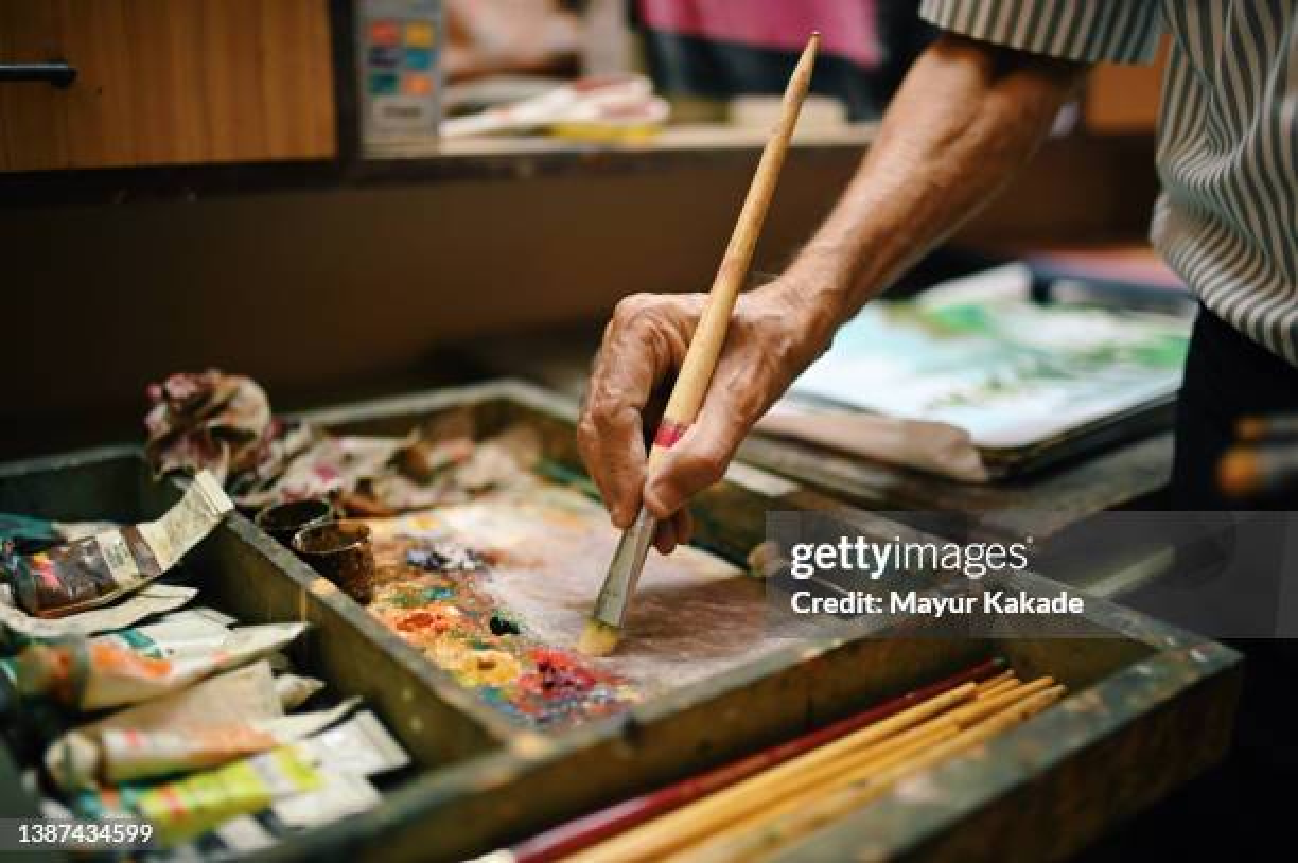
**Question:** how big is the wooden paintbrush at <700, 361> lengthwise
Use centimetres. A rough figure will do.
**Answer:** It measures roughly 32 centimetres.

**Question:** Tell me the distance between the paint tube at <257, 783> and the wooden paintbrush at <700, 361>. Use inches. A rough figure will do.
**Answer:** 11 inches or so.

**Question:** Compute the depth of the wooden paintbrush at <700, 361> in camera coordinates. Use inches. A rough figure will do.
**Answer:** Its depth is about 33 inches.

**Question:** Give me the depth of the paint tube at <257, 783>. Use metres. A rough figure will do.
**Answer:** It's about 0.71 metres away.

